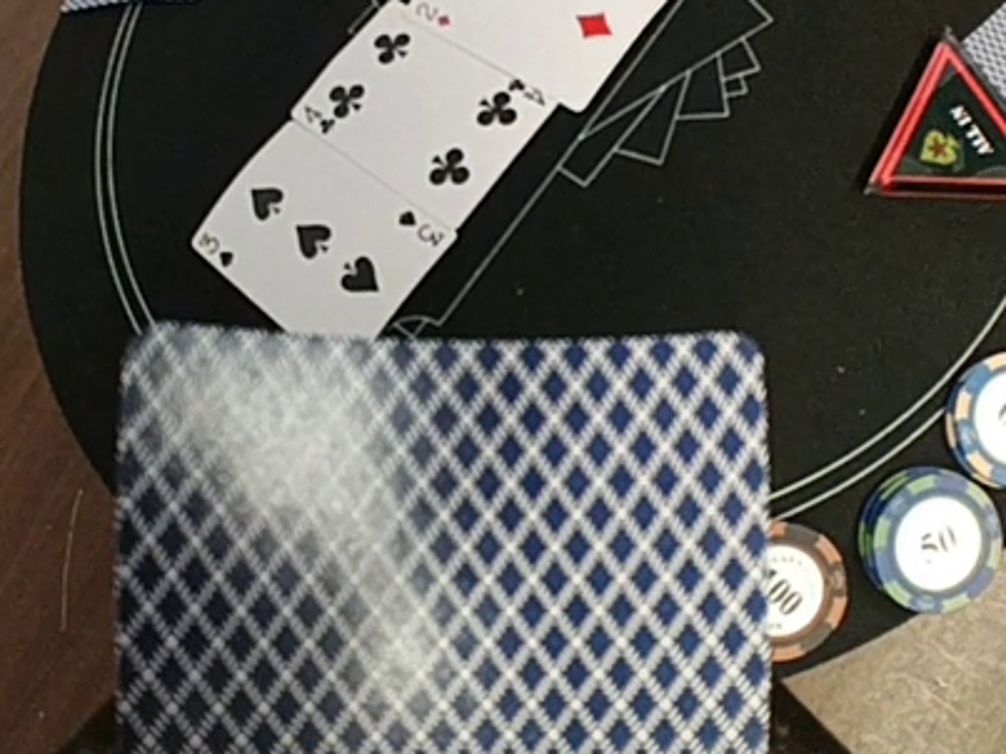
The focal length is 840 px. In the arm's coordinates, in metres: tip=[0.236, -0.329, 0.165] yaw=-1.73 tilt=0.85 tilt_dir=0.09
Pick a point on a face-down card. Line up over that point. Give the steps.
Face-down card: at (448, 587)
Spot straight below the gripper: (452, 695)
Error right in the picture ≈ 0.009 m
Error up in the picture ≈ 0.015 m
Picture right, in the arm's axes = (cos(yaw), sin(yaw)) = (cos(-1.73), sin(-1.73)) = (-0.159, -0.987)
Picture up, in the arm's axes = (-sin(yaw), cos(yaw)) = (0.987, -0.159)
Move = error right * picture right + error up * picture up = 0.009 * (-0.159, -0.987) + 0.015 * (0.987, -0.159) = (0.013, -0.011) m
Goal = tip + move = (0.236, -0.329) + (0.013, -0.011) = (0.249, -0.340) m
Length of the move = sqrt(0.013^2 + (-0.011)^2) = 0.017 m
Lined up before moving (within 0.02 m)? 0.017 < 0.02, so yes
